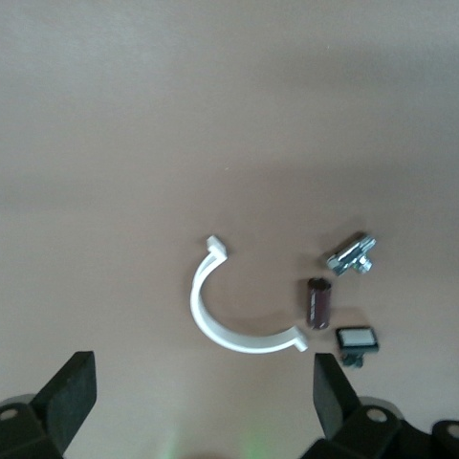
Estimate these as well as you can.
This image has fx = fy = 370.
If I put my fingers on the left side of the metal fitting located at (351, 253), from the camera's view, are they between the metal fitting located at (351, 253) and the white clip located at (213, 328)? yes
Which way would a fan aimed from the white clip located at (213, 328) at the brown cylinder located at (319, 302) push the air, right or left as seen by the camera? right
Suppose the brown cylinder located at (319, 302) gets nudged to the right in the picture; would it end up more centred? no
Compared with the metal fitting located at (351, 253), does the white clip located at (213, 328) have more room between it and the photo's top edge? yes
